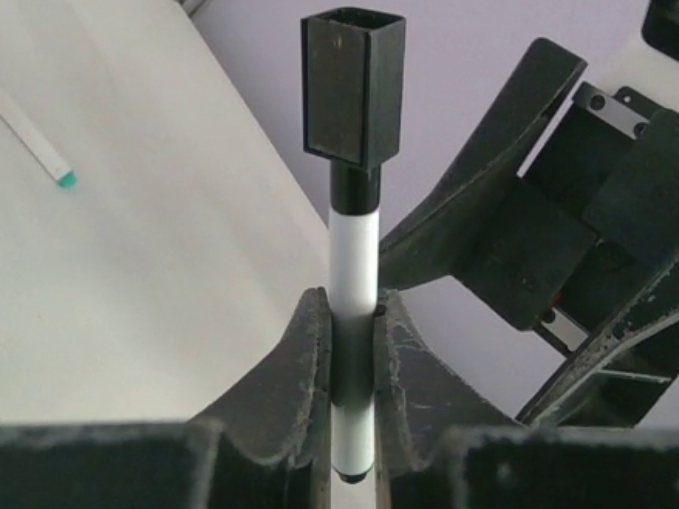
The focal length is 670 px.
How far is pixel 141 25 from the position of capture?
2.358ft

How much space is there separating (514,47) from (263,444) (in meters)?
0.721

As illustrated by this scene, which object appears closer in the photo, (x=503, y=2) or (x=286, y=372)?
(x=286, y=372)

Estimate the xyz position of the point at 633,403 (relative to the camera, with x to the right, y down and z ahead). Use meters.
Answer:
(0.104, 0.052, 0.232)

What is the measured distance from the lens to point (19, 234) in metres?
0.415

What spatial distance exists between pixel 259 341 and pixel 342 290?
424 mm

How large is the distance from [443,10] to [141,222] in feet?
1.439

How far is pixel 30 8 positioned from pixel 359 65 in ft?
1.912

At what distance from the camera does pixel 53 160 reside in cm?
46.9

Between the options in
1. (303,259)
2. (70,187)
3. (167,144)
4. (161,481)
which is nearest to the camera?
(161,481)

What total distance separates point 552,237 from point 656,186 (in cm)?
4.2

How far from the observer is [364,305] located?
0.124 meters

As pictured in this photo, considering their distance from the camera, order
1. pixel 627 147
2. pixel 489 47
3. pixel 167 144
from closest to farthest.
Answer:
pixel 627 147 → pixel 167 144 → pixel 489 47

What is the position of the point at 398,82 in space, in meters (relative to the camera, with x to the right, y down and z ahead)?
(0.009, -0.027, 0.105)

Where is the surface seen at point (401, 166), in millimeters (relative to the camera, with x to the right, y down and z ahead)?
(73, -104, 780)

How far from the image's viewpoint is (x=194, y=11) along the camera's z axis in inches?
34.99

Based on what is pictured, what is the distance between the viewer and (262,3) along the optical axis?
844 millimetres

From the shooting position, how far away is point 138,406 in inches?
15.96

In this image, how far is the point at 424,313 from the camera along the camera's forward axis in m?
0.776

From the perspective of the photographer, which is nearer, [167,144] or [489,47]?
[167,144]

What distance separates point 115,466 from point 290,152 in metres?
0.814

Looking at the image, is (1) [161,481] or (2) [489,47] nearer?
(1) [161,481]

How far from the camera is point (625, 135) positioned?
246mm
